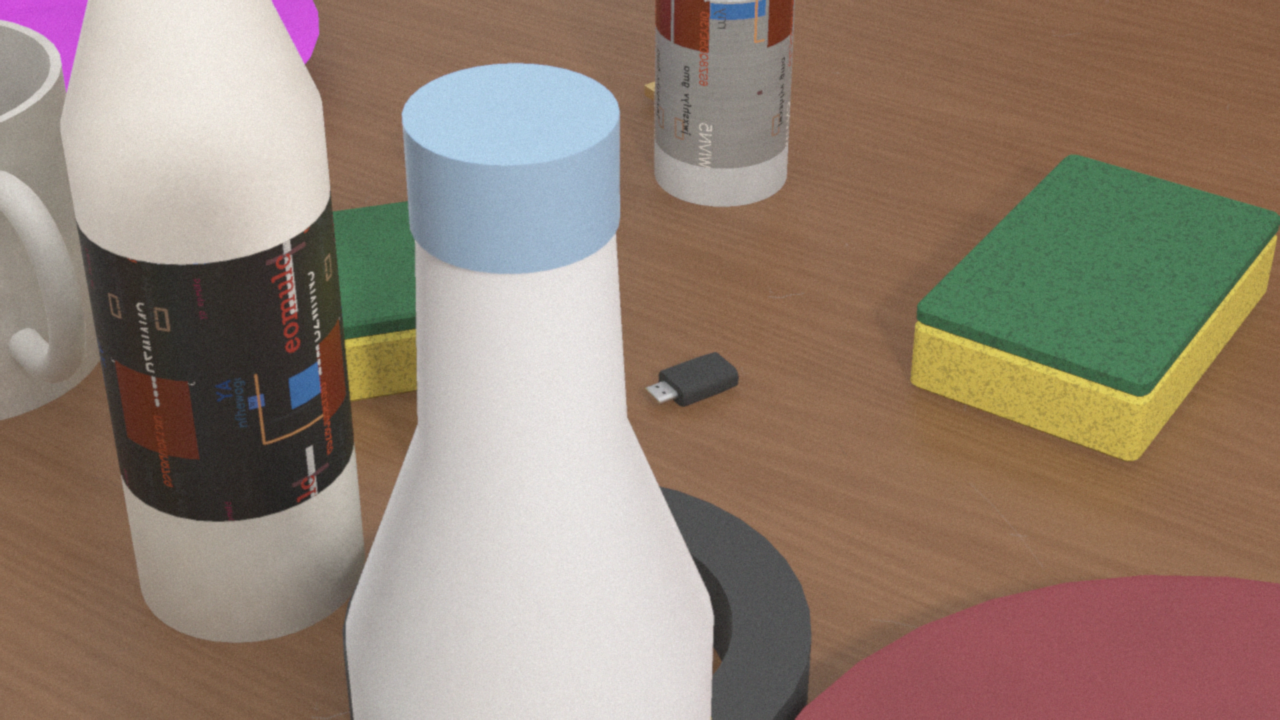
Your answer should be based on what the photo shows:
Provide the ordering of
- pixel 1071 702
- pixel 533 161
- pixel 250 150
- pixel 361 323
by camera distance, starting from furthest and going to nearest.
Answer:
pixel 361 323
pixel 1071 702
pixel 250 150
pixel 533 161

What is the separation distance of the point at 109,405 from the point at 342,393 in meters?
0.057

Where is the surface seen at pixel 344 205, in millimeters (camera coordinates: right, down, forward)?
(-102, -53, 725)

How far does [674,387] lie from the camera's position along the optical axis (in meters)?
0.626

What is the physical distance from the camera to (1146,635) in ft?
1.696

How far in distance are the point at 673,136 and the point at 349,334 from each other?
15.8 cm

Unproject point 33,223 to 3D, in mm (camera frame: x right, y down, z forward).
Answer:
(-164, -37, 566)

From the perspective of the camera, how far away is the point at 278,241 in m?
0.483

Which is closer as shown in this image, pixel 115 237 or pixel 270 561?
pixel 115 237

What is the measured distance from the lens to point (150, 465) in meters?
0.514

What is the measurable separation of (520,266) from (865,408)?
351 millimetres

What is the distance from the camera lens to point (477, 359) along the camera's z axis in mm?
296

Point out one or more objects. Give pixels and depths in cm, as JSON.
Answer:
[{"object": "mug", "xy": [28, 218], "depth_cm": 56.6}]

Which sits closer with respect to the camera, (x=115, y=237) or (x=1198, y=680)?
(x=115, y=237)

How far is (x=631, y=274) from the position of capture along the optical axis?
689 mm

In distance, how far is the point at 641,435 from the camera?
24.23 inches

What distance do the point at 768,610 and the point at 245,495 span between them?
13.2 centimetres

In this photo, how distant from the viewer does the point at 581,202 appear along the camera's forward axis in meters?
0.285
